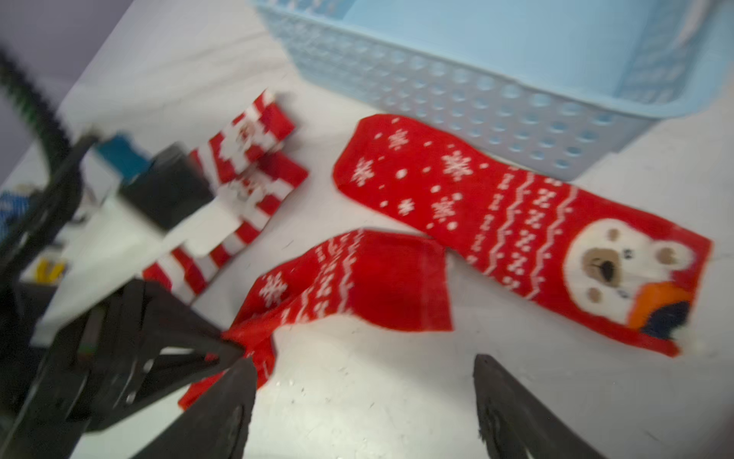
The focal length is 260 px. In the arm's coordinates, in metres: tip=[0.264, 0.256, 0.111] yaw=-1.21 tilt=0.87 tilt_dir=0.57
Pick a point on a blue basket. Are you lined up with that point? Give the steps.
Blue basket: pixel (559, 87)
Going straight down, the gripper lands at: (395, 354)
Gap right in the picture ~ 0.098 m
Gap up in the picture ~ 0.120 m
Picture right, in the arm's axes = (cos(yaw), sin(yaw)) = (cos(-1.21), sin(-1.21)) = (0.353, -0.936)
Picture up, in the arm's axes = (-sin(yaw), cos(yaw)) = (0.936, 0.353)
Move = gap right * picture right + gap up * picture up = 0.098 * (0.353, -0.936) + 0.120 * (0.936, 0.353) = (0.147, -0.049) m
New position = tip + move = (0.264, 0.256) + (0.147, -0.049) = (0.411, 0.207) m
Length of the move = sqrt(0.147**2 + (-0.049)**2) = 0.155 m
Lined up (within 0.02 m)? 0.155 >= 0.02, so no
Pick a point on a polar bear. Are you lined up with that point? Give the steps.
Polar bear: pixel (615, 262)
Going straight down, the gripper lands at: (395, 354)
Gap right in the picture ~ 0.143 m
Gap up in the picture ~ 0.053 m
Picture right, in the arm's axes = (cos(yaw), sin(yaw)) = (cos(-1.21), sin(-1.21)) = (0.353, -0.936)
Picture up, in the arm's axes = (-sin(yaw), cos(yaw)) = (0.936, 0.353)
Move = gap right * picture right + gap up * picture up = 0.143 * (0.353, -0.936) + 0.053 * (0.936, 0.353) = (0.100, -0.115) m
New position = tip + move = (0.264, 0.256) + (0.100, -0.115) = (0.364, 0.141) m
Length of the move = sqrt(0.100**2 + (-0.115)**2) = 0.152 m
Lined up (within 0.02 m)? 0.152 >= 0.02, so no
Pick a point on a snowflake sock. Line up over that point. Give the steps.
Snowflake sock: pixel (587, 255)
Going straight down, the gripper lands at: (395, 354)
Gap right in the picture ~ 0.129 m
Gap up in the picture ~ 0.057 m
Picture right, in the arm's axes = (cos(yaw), sin(yaw)) = (cos(-1.21), sin(-1.21)) = (0.353, -0.936)
Picture up, in the arm's axes = (-sin(yaw), cos(yaw)) = (0.936, 0.353)
Move = gap right * picture right + gap up * picture up = 0.129 * (0.353, -0.936) + 0.057 * (0.936, 0.353) = (0.099, -0.101) m
New position = tip + move = (0.264, 0.256) + (0.099, -0.101) = (0.363, 0.155) m
Length of the move = sqrt(0.099**2 + (-0.101)**2) = 0.141 m
Lined up to begin with (within 0.02 m)? 0.141 >= 0.02, so no
